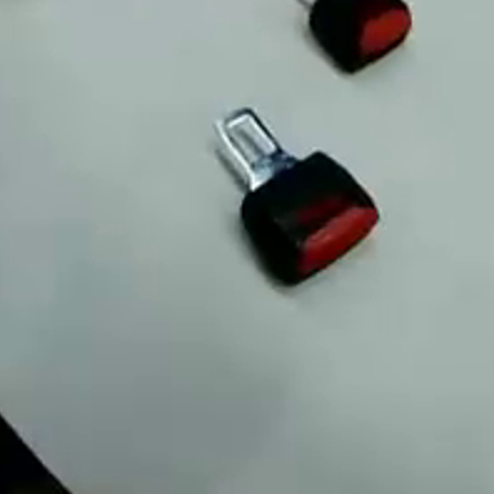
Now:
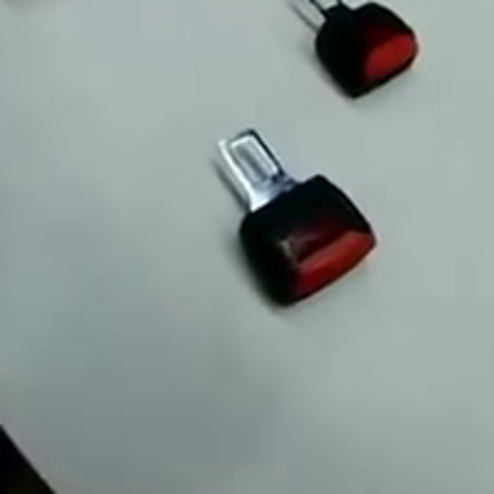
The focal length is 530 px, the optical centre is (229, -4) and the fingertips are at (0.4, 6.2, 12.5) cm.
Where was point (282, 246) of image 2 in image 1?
[283, 225]
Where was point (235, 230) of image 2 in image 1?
[237, 211]
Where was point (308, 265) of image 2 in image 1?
[311, 243]
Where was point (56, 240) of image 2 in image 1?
[55, 228]
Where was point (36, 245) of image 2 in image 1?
[31, 237]
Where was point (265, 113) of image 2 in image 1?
[261, 92]
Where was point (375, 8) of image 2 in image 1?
out of view
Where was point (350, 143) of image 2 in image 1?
[348, 118]
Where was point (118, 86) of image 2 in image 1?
[112, 70]
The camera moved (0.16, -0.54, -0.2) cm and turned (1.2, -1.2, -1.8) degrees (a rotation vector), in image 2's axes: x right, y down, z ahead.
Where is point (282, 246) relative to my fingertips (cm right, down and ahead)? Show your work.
Same point in image 1: (283, 225)
Lens distortion: too large to triangulate
Depth ≈ 20.9 cm
Right of the camera ≈ 2.3 cm
Down from the camera ≈ 10.8 cm
Offset = (right, down, depth) - fingertips = (2.3, 10.8, 20.9) - (0.4, 6.2, 12.5) = (1.9, 4.6, 8.4) cm
Between the fingers? no
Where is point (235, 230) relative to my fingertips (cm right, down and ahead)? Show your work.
Same point in image 1: (237, 211)
Lens distortion: too large to triangulate
Depth ≈ 23.6 cm
Right of the camera ≈ 0.3 cm
Down from the camera ≈ 11.2 cm
Offset = (right, down, depth) - fingertips = (0.3, 11.2, 23.6) - (0.4, 6.2, 12.5) = (-0.1, 5.0, 11.1) cm
Between the fingers? no
